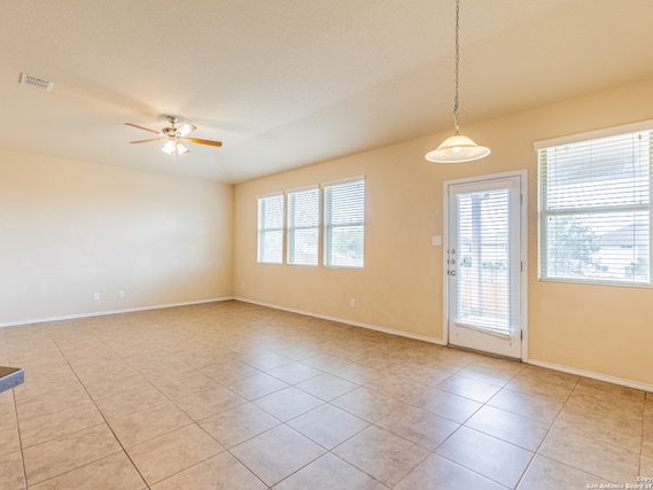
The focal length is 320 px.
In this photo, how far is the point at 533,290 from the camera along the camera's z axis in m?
3.63

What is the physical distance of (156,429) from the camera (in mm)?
2235

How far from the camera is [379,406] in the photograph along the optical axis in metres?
2.63

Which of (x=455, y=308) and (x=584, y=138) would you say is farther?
(x=455, y=308)

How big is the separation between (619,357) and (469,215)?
6.57 feet

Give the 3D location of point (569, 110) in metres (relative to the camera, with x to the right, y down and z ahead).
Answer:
(2.54, -1.41, 3.44)

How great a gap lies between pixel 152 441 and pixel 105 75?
3.38 metres

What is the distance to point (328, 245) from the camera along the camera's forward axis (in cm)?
582

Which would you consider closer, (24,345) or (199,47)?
(199,47)

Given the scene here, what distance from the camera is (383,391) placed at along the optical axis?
290cm

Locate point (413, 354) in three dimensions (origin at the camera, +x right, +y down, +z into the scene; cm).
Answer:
(105, 132, 393)

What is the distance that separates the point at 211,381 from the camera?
3.06 meters

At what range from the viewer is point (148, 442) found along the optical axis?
6.85 ft

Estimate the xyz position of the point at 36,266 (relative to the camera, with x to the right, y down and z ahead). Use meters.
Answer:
(-4.80, 0.36, 5.18)

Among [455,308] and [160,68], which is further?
[455,308]

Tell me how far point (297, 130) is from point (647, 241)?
4169mm

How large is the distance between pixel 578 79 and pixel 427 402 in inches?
130

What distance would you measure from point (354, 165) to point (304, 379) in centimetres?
352

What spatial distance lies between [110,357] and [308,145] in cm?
398

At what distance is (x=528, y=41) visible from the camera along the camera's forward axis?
2758 millimetres

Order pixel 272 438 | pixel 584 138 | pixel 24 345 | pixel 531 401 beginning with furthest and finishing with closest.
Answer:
pixel 24 345 → pixel 584 138 → pixel 531 401 → pixel 272 438

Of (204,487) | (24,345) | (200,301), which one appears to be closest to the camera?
(204,487)

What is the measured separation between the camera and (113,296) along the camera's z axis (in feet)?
19.6
